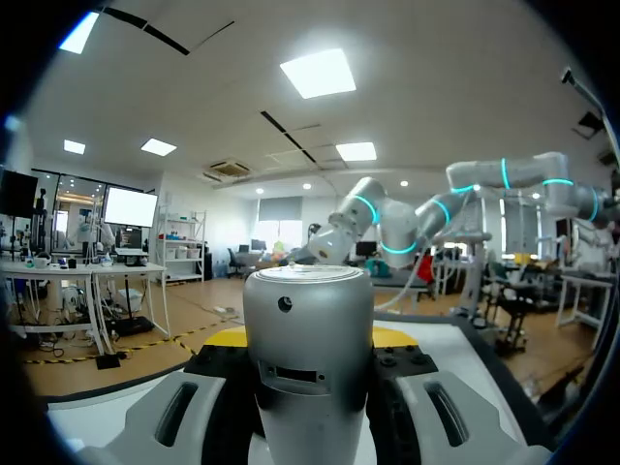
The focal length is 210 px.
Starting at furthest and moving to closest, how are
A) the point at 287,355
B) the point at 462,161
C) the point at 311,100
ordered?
1. the point at 462,161
2. the point at 311,100
3. the point at 287,355

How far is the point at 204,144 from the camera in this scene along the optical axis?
9.255 ft

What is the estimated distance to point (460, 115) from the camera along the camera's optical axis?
169.4 centimetres

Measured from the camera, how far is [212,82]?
148.7 centimetres

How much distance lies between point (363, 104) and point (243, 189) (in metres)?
3.89

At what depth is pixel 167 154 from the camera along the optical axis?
2.92m

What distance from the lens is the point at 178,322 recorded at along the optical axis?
1.95 m

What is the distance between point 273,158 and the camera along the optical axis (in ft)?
11.74

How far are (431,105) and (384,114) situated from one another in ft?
2.06

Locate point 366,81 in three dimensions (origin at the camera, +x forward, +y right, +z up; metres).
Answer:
(1.568, 0.524, 1.586)

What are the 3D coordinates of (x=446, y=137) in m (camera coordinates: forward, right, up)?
(2.252, 1.903, 1.483)

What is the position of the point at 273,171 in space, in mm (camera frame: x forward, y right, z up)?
(4285, -898, 1484)

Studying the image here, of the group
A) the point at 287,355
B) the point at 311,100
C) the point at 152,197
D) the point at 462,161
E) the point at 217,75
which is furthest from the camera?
the point at 462,161

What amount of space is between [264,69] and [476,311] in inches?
130.04

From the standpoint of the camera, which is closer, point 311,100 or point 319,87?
point 319,87

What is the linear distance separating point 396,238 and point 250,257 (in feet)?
16.78

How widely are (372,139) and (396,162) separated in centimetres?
95.8

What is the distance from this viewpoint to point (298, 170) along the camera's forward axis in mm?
4196

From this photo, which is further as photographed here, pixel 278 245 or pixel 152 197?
pixel 278 245

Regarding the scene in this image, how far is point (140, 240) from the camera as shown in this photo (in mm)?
1642

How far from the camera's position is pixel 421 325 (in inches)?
22.84

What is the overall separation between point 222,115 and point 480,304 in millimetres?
4553

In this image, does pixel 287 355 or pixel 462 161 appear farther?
pixel 462 161
